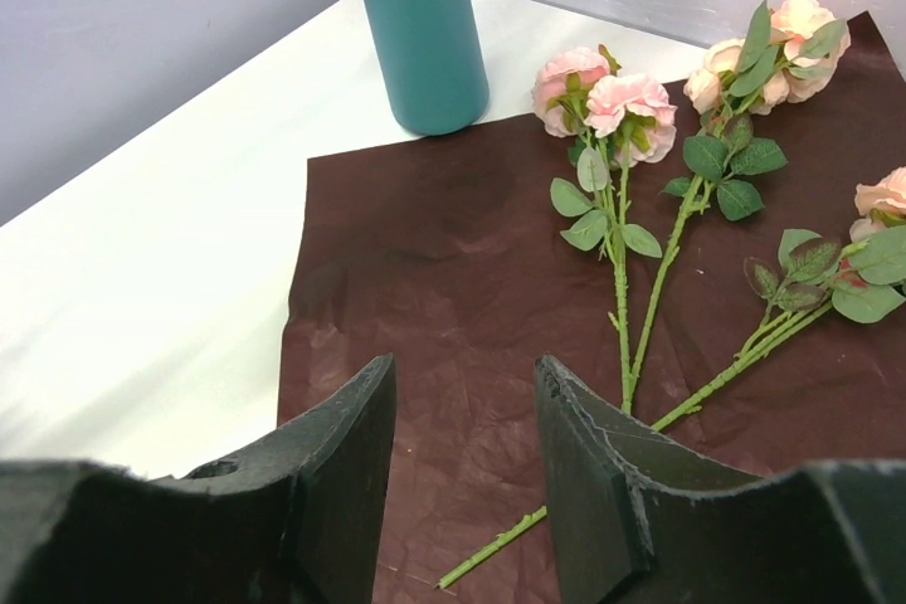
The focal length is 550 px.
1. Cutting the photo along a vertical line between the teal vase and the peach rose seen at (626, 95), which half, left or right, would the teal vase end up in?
Left
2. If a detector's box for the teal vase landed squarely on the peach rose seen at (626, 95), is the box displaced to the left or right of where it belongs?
Right
